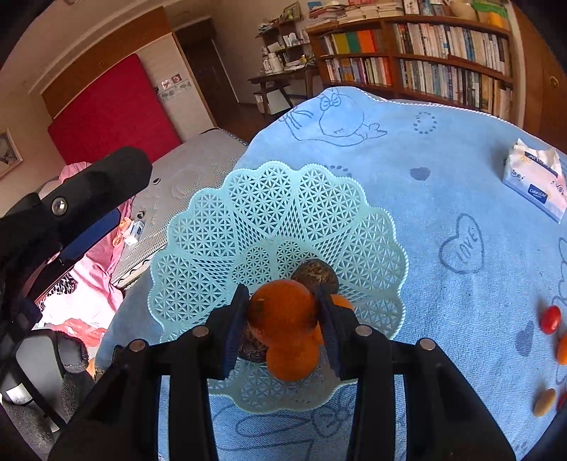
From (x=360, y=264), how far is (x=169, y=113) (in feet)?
11.645

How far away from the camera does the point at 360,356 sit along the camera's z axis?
0.067 m

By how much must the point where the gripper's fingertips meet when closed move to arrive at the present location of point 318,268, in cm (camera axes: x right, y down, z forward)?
(3.0, -0.7, 5.3)

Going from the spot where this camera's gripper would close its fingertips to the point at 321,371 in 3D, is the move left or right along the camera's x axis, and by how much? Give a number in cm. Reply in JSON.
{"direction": "right", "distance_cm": 2.8}

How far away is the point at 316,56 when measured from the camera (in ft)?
4.680

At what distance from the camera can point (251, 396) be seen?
12.4 cm

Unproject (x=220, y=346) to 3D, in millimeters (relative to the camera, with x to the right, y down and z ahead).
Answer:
(-23, 42, 72)

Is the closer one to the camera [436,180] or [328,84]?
[436,180]

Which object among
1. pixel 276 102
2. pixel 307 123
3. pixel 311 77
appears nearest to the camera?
pixel 307 123

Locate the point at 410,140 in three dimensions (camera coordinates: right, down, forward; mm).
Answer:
(220, -160, 300)

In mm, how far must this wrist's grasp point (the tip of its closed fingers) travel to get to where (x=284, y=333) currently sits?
35

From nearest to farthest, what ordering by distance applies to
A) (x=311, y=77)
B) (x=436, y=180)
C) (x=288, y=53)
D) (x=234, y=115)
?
(x=436, y=180) < (x=311, y=77) < (x=288, y=53) < (x=234, y=115)

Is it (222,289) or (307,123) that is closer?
(222,289)

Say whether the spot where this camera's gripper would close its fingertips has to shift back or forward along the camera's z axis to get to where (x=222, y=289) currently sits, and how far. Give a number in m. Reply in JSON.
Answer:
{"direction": "forward", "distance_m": 0.081}

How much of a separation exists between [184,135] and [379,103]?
3.312m

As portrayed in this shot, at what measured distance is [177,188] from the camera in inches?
50.28

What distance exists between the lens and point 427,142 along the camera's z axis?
0.937 ft

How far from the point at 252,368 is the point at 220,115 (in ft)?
16.411

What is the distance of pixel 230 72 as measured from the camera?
12.613 feet

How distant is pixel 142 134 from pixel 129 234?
218.9 centimetres

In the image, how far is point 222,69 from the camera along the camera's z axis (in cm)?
405.6

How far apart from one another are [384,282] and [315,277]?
5.7cm

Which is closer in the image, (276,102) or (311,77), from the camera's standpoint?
(311,77)

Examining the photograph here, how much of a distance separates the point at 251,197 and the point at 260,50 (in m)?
3.536

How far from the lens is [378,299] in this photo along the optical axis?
0.150 m

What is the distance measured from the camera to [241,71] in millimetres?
3390

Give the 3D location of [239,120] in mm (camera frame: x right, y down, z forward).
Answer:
(-728, -1970, 3384)
